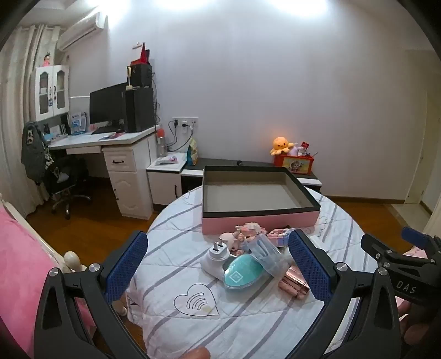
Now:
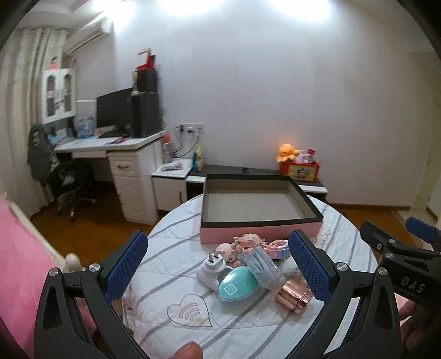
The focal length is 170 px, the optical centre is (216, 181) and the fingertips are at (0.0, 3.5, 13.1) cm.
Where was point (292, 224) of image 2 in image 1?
[290, 214]
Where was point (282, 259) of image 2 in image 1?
[283, 247]
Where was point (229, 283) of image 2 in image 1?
[234, 270]
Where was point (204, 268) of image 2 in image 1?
[209, 257]
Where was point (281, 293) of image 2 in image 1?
[285, 279]
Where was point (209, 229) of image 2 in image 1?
[211, 219]
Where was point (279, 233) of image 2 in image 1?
[278, 222]
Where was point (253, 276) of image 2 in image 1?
[257, 263]
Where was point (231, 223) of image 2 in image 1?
[232, 213]
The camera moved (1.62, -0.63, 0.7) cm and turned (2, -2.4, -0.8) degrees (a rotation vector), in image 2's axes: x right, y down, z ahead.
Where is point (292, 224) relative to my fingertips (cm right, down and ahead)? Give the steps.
Match in image 1: (290, 214)
Lens distortion: small
Without the rotation = (290, 214) rotated by (-2, 2.4, 0.8) degrees = (299, 222)
Disparity in x = 299 - 292 = 7 px, too small to triangulate
Depth ≈ 33.0 cm
Right of the camera ≈ 16.3 cm
Down from the camera ≈ 9.2 cm
Offset = (right, down, depth) - fingertips = (16.3, 9.2, 33.0) - (0.0, 3.5, 13.1) = (16.3, 5.7, 19.9) cm
If I closed now, would that point be between the fingertips? no
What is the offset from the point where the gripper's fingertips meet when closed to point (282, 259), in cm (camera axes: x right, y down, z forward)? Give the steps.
Match in image 1: (283, 247)
Lens distortion: too large to triangulate
Depth ≈ 27.3 cm
Right of the camera ≈ 12.3 cm
Down from the camera ≈ 14.4 cm
Offset = (right, down, depth) - fingertips = (12.3, 14.4, 27.3) - (0.0, 3.5, 13.1) = (12.3, 10.9, 14.2) cm
If I closed now, would that point be between the fingertips? no
